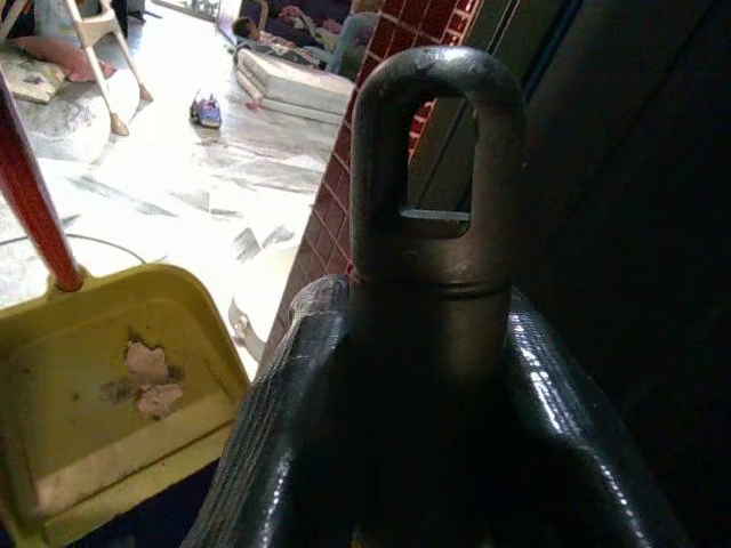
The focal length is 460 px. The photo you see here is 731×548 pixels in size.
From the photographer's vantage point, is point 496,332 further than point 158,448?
No

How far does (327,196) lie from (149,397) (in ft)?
1.180

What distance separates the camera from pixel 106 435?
1.743ft

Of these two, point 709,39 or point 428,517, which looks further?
point 709,39

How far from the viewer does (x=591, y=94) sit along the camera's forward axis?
0.500 meters

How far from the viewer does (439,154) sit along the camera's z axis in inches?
21.23

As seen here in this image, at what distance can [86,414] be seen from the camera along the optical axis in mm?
525

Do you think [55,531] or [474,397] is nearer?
[474,397]

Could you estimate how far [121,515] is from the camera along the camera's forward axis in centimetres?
50.9

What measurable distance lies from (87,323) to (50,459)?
149 mm

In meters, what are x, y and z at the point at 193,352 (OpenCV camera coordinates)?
(-0.205, 0.103, 0.567)

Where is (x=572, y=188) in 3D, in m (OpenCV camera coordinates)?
(0.254, -0.095, 0.561)

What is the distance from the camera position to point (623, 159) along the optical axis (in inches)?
21.02

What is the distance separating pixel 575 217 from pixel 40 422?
2.165 feet

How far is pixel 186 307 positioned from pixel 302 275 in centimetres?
25.3

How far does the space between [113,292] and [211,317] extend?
0.350 ft

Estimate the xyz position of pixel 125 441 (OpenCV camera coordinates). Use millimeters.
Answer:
(-273, 199, 536)

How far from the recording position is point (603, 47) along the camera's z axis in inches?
18.69

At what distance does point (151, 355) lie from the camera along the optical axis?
1.802 ft

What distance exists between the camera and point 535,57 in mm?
486

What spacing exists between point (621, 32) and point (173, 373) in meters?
0.615
